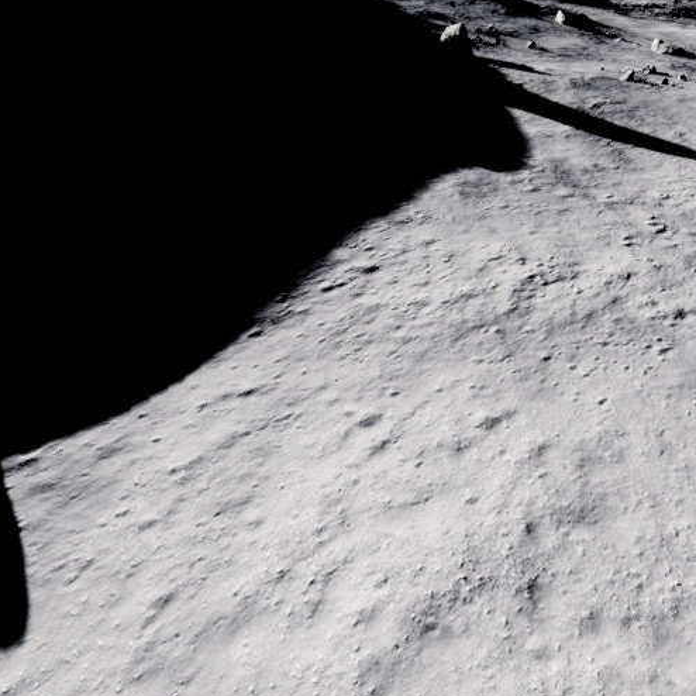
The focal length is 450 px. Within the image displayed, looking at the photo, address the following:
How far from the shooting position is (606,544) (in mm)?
9468

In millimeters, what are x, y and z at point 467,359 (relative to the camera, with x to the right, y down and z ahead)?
(4024, 382, 14860)

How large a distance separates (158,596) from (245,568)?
1720 millimetres

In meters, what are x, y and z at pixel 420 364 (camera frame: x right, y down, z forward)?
(2.46, 0.52, 14.90)

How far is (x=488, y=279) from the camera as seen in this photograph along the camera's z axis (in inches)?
739

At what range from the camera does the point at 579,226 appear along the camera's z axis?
900 inches

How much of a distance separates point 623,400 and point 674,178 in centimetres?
2674

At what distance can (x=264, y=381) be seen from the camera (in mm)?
14823

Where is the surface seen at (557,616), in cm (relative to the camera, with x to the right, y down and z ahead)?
(401, 510, 852)

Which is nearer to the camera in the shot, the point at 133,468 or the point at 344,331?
the point at 133,468

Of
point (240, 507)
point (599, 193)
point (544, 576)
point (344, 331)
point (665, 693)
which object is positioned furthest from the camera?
point (599, 193)

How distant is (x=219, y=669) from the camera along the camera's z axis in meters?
8.53

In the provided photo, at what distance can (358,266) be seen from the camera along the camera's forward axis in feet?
65.8

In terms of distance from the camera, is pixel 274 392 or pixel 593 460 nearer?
pixel 593 460

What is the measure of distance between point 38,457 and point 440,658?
35.8 feet

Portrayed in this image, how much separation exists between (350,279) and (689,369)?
499 inches

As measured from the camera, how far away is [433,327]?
16415mm

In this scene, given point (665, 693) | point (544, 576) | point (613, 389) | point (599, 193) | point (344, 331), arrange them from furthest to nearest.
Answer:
point (599, 193)
point (344, 331)
point (613, 389)
point (544, 576)
point (665, 693)

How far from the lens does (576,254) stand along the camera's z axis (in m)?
20.2

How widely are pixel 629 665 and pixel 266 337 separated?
13.2m

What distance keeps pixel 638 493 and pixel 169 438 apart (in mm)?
12152

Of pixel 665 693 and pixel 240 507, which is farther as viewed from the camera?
pixel 240 507

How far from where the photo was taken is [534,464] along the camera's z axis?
37.2ft
